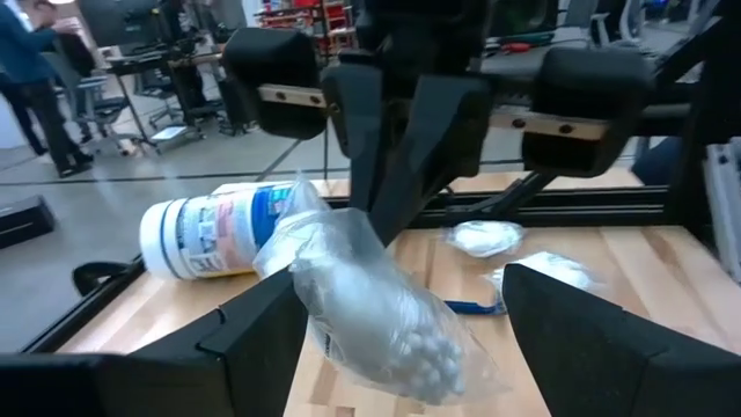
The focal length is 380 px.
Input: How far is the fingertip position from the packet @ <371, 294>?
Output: 12 millimeters
